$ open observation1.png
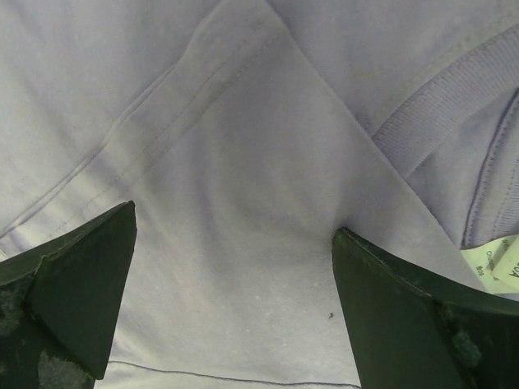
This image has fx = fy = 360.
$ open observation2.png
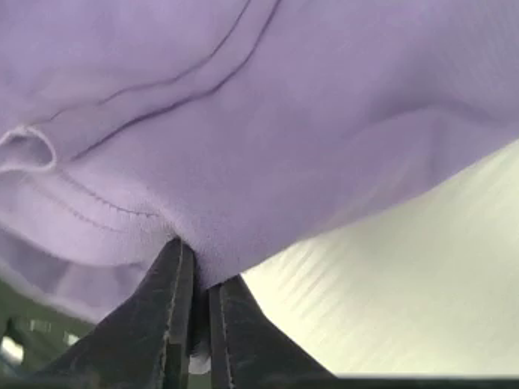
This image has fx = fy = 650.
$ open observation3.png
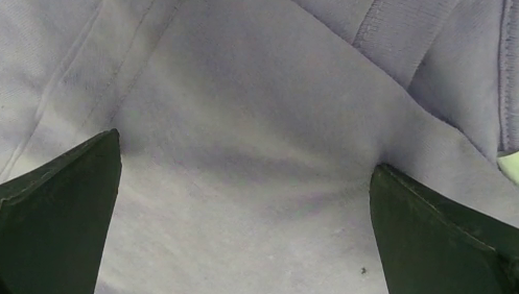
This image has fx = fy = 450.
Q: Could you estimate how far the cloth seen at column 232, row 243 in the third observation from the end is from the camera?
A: The cloth seen at column 232, row 243 in the third observation from the end sits about 16.6 centimeters away.
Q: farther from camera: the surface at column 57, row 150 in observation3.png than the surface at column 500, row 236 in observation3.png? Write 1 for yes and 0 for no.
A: 1
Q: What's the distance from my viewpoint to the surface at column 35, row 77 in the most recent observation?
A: It's roughly 15.5 centimeters from the lens.
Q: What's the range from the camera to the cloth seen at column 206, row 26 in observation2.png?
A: 18.0 centimeters, roughly.
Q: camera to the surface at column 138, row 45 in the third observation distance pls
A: It's 14.2 centimeters away.
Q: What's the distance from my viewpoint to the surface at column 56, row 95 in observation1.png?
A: About 14.8 centimeters.
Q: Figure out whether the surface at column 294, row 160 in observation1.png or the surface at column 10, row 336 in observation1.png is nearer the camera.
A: That would be the surface at column 10, row 336 in observation1.png.
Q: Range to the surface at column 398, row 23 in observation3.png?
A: 12.6 centimeters or so.
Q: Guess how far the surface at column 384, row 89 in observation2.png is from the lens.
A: The depth is 17.4 centimeters.
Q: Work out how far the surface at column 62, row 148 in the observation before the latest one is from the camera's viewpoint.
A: About 16.5 centimeters.
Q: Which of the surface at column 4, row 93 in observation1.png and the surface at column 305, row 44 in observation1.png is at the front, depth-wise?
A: It's the surface at column 305, row 44 in observation1.png.
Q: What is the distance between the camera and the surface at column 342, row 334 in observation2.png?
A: Maybe 20.3 centimeters.
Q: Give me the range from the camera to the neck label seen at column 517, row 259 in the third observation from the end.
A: About 14.5 centimeters.
